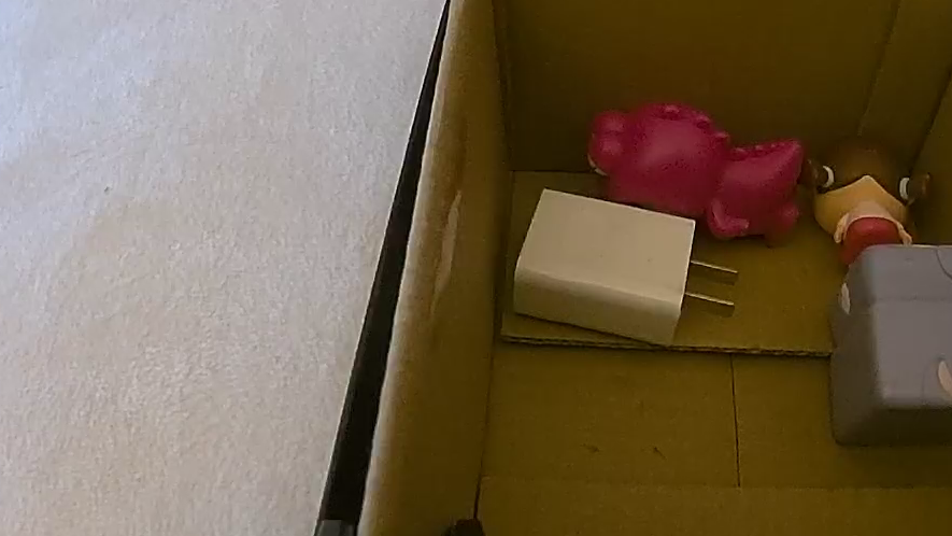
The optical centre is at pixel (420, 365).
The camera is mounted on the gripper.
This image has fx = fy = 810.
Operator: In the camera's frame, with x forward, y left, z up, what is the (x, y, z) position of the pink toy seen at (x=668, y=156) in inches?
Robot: (8.1, -2.8, 2.1)
